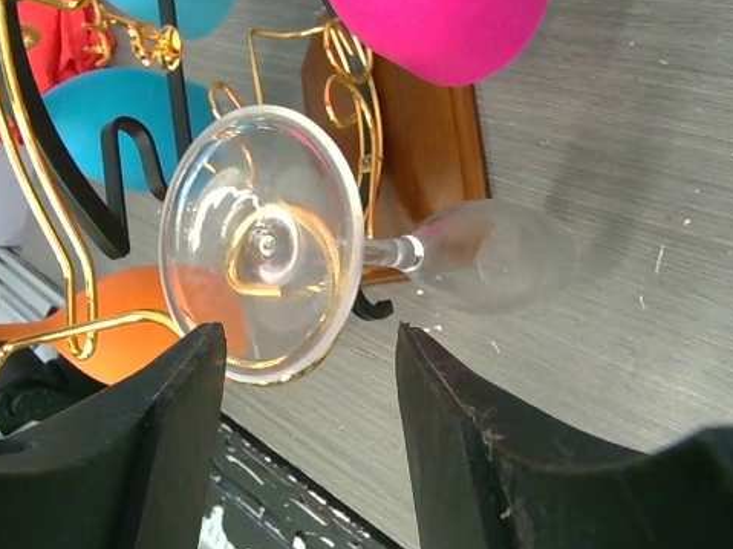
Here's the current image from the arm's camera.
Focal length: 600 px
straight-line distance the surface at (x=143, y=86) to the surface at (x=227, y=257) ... 24.2 cm
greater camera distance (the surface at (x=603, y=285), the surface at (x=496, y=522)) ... The surface at (x=603, y=285)
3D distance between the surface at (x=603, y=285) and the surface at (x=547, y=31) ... 16.2 cm
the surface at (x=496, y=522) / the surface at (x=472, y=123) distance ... 36.5 cm
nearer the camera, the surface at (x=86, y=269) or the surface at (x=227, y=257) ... The surface at (x=227, y=257)
